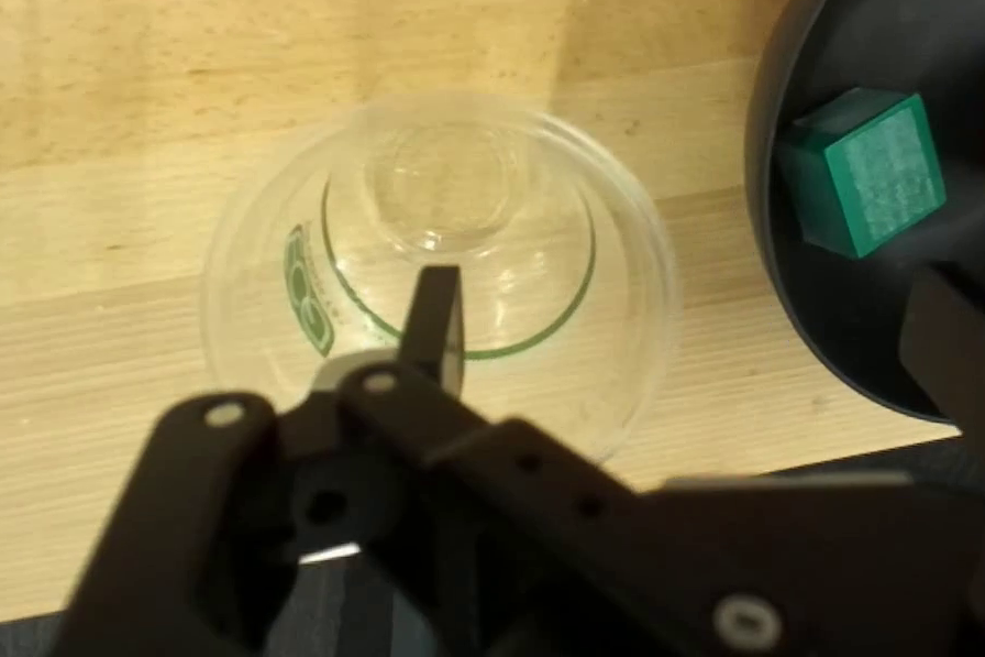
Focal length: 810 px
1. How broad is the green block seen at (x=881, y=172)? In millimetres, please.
44 mm
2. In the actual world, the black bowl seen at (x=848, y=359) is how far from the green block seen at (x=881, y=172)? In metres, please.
0.058 m
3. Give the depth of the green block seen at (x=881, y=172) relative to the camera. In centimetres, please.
24.6 cm
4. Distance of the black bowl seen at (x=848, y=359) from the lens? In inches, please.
9.4 in
